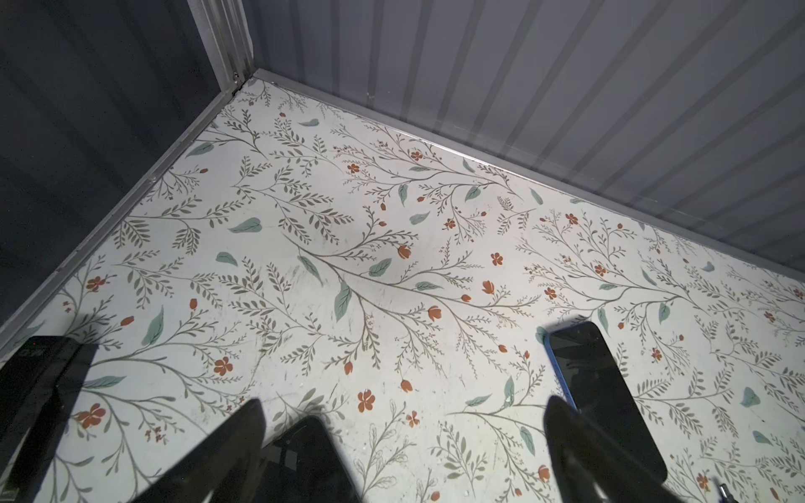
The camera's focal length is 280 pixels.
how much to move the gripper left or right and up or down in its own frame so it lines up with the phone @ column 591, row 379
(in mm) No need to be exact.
right: 197 / down: 156
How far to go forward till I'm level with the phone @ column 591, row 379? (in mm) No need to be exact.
143
